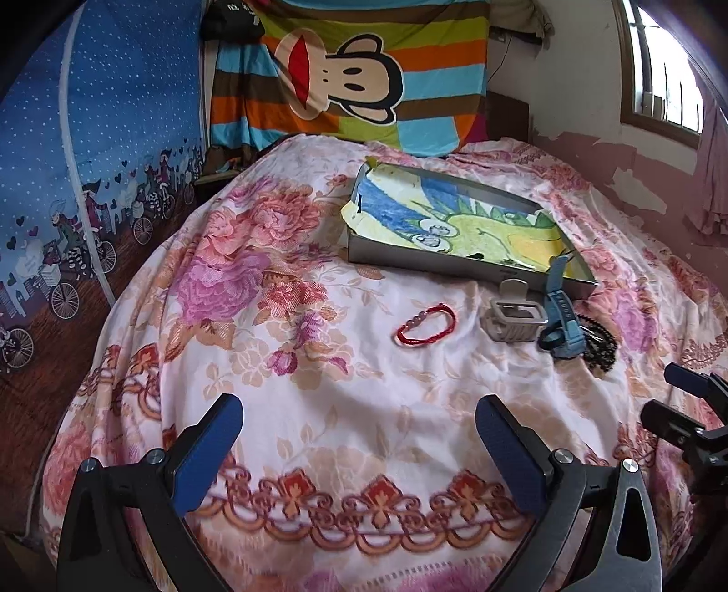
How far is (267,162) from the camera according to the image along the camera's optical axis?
0.551 m

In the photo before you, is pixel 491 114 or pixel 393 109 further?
pixel 491 114

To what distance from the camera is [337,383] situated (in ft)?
0.602

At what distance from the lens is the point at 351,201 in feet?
1.039

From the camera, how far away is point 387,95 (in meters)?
1.121

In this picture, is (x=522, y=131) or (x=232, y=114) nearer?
(x=232, y=114)

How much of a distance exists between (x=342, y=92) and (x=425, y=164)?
724mm

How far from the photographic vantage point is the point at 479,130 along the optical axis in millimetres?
1172

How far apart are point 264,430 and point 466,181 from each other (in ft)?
1.632

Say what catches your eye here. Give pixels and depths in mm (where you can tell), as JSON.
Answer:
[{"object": "blue dotted curtain", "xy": [100, 136]}, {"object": "blue watch", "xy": [561, 314], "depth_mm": 234}, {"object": "striped monkey-print cloth", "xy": [365, 72]}, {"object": "dark bead string", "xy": [600, 340]}, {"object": "window", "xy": [659, 68]}, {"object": "red cord bracelet", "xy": [425, 324]}]

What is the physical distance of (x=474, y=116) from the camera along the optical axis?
3.531 ft

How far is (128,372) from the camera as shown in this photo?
136 mm

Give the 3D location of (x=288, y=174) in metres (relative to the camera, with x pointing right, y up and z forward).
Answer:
(-0.129, 0.262, 0.453)

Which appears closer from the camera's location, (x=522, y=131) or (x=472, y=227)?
(x=472, y=227)

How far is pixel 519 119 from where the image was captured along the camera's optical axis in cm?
133.4

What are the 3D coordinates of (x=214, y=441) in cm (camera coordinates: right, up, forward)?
(-5.0, -4.3, 8.1)

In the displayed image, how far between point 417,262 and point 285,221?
0.201 meters

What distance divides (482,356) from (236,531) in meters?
0.222
